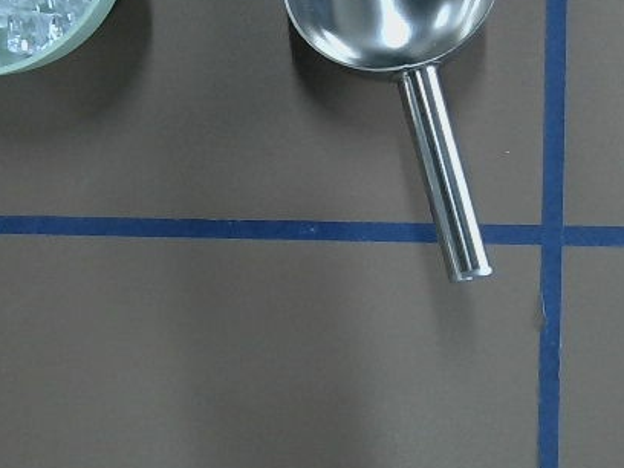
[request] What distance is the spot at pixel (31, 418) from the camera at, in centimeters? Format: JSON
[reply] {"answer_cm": 38.4}
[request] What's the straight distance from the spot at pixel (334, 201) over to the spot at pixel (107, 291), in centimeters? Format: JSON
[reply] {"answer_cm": 12.8}
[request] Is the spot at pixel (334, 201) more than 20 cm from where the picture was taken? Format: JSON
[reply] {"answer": true}
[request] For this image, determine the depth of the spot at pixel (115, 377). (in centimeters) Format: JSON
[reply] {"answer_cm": 37.7}
